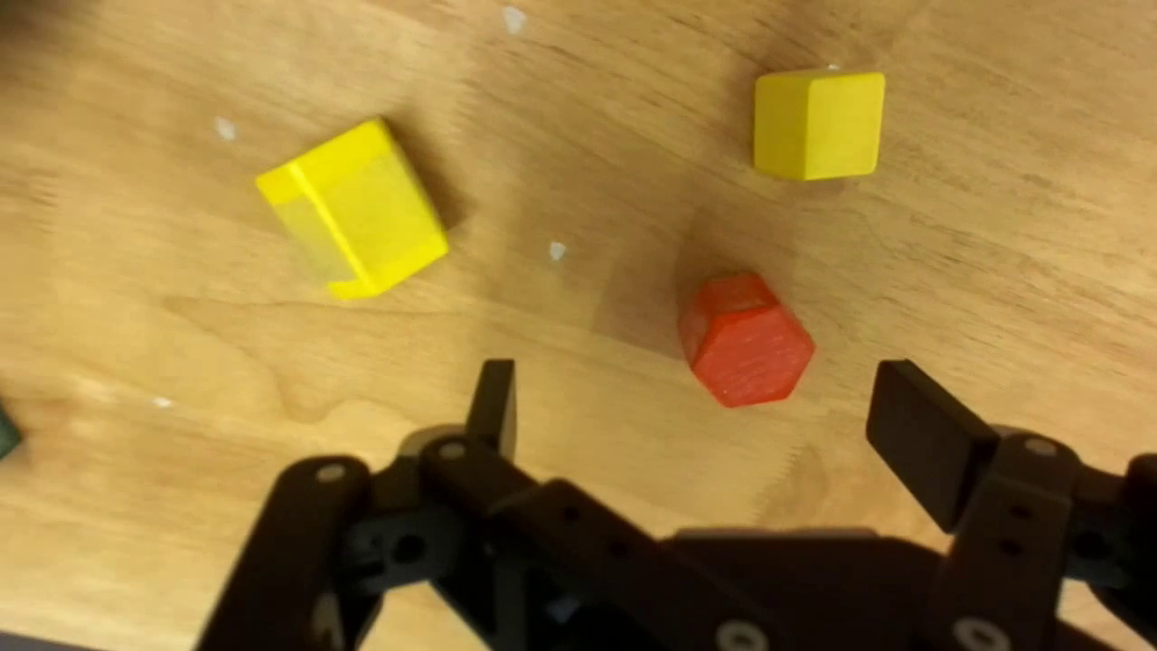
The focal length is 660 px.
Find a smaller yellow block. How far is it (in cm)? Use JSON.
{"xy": [817, 105], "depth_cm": 16.8}
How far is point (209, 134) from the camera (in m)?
0.199
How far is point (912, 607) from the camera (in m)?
0.082
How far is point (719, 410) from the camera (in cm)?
25.2
